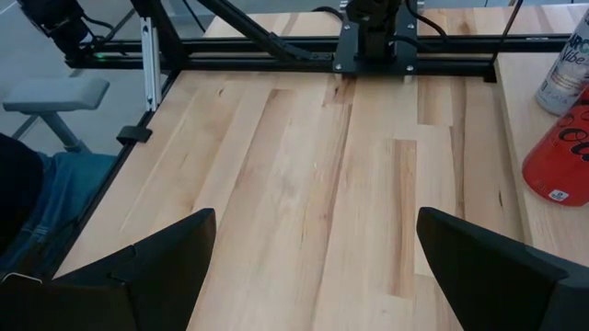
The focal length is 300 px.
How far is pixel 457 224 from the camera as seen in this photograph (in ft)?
0.284

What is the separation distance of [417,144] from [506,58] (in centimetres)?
16.7

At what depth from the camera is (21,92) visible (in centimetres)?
67.4

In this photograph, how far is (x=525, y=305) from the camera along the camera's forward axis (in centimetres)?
6.3

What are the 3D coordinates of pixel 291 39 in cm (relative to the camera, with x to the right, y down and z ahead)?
(0.0, -23.4, 54.4)

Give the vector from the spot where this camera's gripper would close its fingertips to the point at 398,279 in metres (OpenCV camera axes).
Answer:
(0.102, 0.099, 0.199)

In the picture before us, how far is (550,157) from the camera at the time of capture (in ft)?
0.850

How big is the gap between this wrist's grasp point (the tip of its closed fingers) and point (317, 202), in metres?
0.266

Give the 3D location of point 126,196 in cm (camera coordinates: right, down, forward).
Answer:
(-23.9, 4.3, 42.9)

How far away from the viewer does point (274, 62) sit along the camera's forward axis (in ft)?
1.698

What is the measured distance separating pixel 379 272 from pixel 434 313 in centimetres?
6.2

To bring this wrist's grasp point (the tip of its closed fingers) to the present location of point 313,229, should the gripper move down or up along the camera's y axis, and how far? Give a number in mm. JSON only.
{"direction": "down", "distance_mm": 56}

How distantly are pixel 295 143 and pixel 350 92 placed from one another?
0.416 ft

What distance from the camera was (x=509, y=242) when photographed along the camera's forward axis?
7.5 centimetres

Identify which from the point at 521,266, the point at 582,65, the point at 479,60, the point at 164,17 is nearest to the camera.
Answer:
the point at 521,266

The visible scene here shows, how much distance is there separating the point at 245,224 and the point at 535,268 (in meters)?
0.333

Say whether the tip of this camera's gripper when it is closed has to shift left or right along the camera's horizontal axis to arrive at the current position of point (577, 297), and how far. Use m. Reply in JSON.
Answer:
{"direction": "right", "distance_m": 0.041}

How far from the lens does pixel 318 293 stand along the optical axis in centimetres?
31.4

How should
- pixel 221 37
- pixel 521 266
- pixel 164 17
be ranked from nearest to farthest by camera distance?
1. pixel 521 266
2. pixel 164 17
3. pixel 221 37

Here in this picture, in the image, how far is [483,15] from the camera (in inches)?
20.42

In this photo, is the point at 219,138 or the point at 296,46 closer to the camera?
the point at 219,138

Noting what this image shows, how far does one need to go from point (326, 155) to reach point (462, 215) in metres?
0.179

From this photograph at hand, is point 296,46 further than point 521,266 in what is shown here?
Yes

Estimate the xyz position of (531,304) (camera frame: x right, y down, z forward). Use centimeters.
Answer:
(5.0, 2.9, 6.2)

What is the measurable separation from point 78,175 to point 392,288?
2.263ft

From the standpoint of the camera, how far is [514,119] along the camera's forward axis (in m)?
0.339

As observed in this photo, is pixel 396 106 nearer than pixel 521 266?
No
